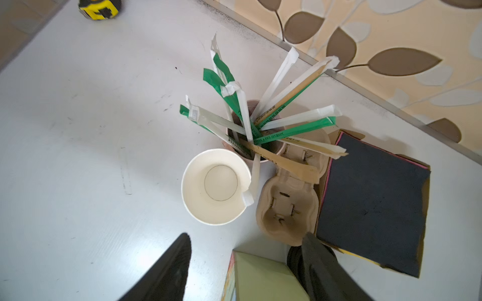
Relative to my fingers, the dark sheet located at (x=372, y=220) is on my right.
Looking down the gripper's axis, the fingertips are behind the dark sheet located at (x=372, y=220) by 6.7 inches.
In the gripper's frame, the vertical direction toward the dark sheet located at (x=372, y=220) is down.
